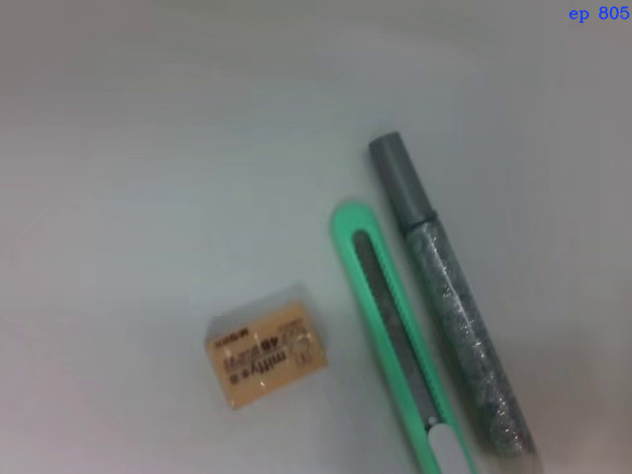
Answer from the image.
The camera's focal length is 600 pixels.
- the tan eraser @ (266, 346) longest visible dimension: 3.2 cm.
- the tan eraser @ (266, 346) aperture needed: 2.2 cm.
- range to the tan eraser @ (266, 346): 17.8 cm.
